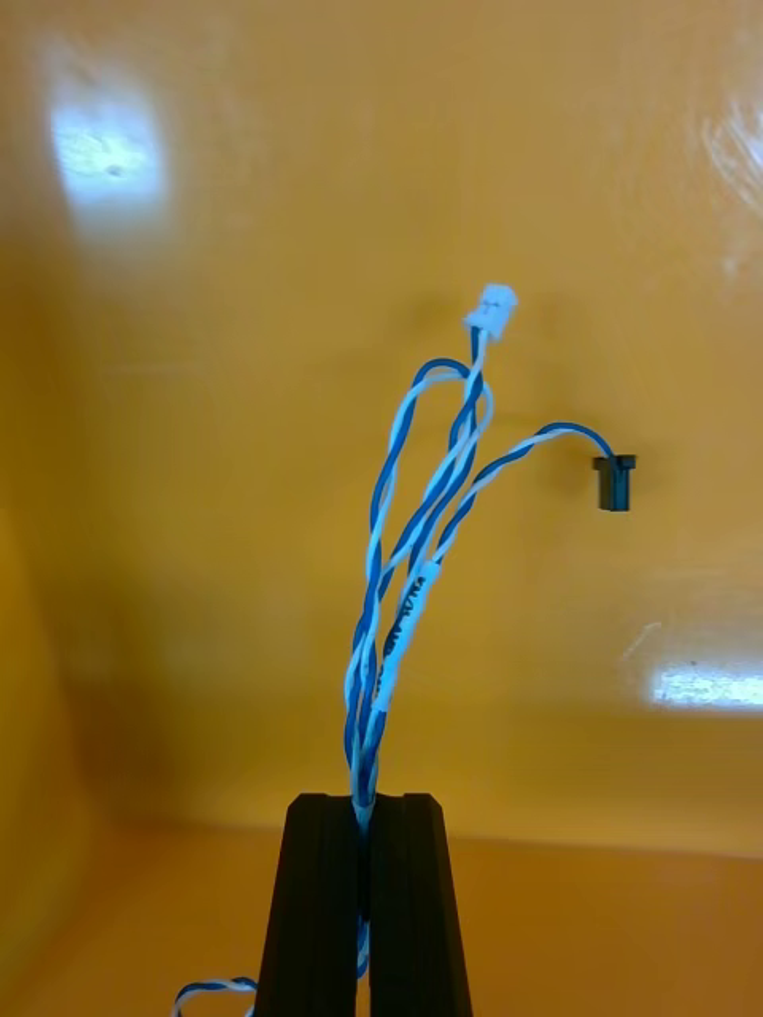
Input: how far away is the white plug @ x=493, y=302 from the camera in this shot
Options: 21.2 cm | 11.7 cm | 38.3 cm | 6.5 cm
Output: 11.7 cm
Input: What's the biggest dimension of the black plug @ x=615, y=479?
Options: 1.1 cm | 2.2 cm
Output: 1.1 cm
